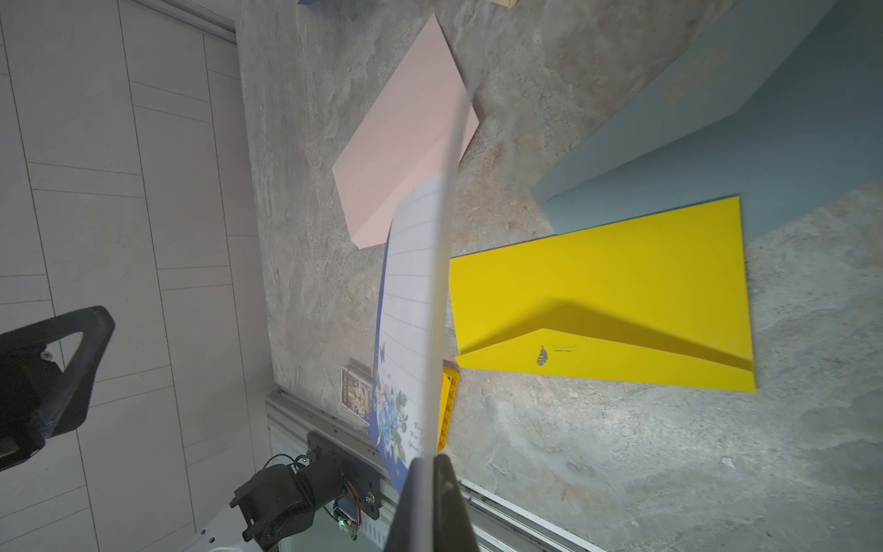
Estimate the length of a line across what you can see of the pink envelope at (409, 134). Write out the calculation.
Real size ≈ 22.7 cm
Opposite edges: (348, 229), (455, 64)
Size in pixels = √((455 − 348)² + (229 − 64)²) = 197 px
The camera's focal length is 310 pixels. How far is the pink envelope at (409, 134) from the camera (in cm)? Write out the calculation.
Distance from the camera = focal length × real size / size in pixels = 310 × 22.7 / 197 = 35.7 cm
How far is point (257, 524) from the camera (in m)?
0.388
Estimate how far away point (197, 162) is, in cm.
63.1
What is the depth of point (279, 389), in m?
0.741
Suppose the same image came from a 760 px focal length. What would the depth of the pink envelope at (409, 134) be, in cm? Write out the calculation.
Distance from the camera = focal length × real size / size in pixels = 760 × 22.7 / 197 = 87.6 cm
